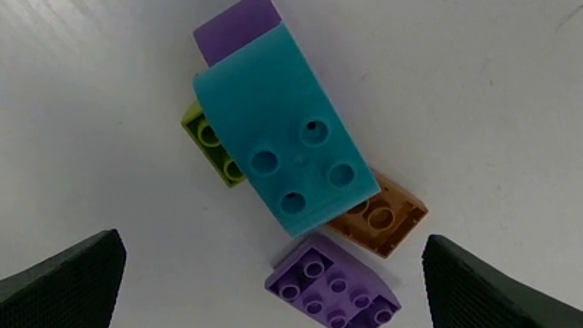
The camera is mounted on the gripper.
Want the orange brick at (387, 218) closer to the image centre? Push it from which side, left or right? right
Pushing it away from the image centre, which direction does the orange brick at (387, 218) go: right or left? right
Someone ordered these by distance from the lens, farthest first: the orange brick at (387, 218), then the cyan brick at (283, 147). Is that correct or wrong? correct
